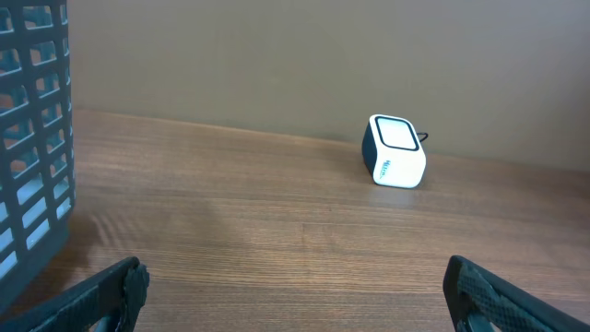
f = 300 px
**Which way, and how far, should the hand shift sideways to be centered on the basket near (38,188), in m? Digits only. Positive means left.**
0.196

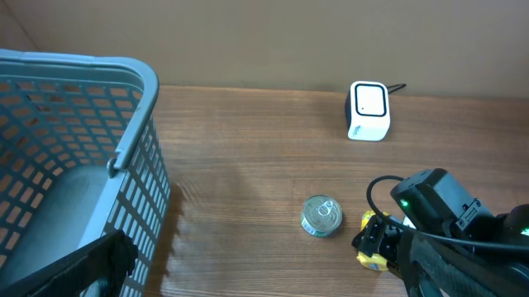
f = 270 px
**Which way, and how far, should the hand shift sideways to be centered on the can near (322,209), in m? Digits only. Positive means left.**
-0.110

